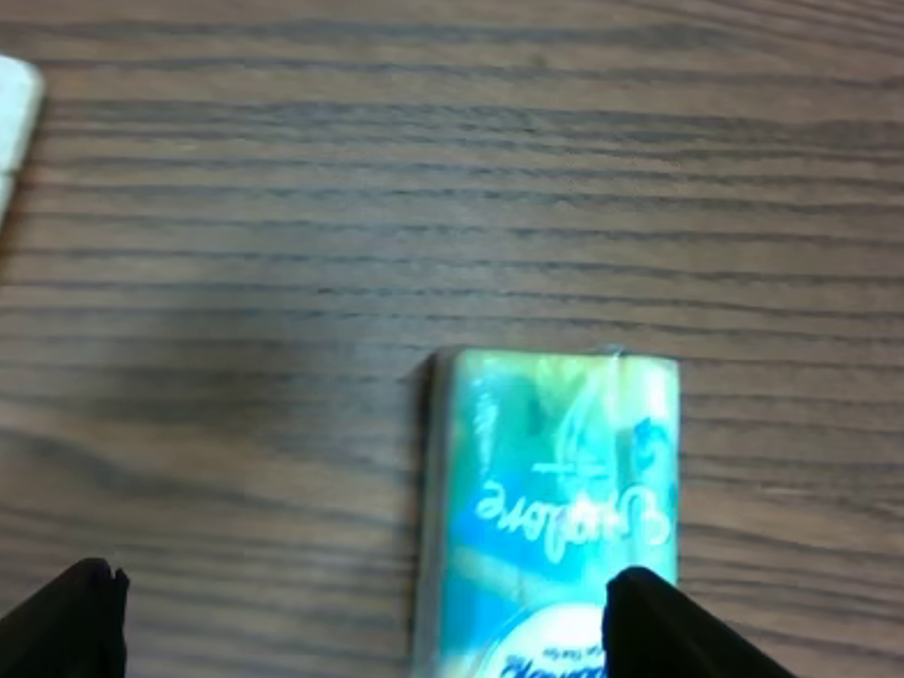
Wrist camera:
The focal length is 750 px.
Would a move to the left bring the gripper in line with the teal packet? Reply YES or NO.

NO

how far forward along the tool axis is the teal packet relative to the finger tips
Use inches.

2.3

